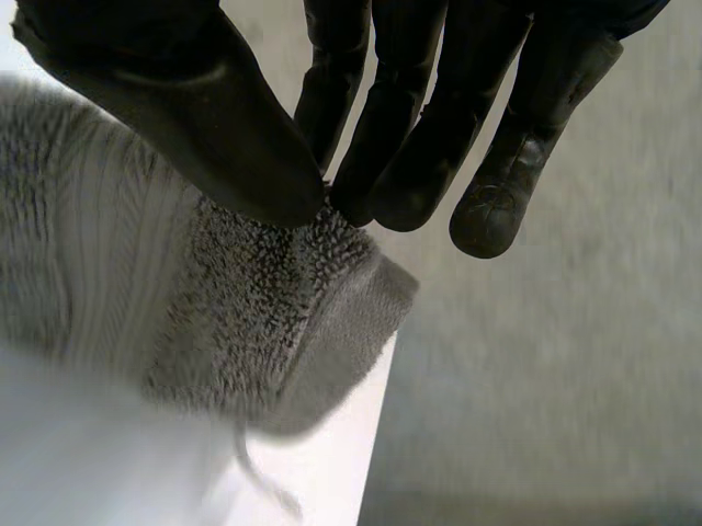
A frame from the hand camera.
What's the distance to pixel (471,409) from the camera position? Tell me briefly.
Estimated at 69.7 cm.

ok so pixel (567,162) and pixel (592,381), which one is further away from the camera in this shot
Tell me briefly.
Pixel (592,381) is deeper.

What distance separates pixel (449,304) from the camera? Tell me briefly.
Depth: 64.1 cm.

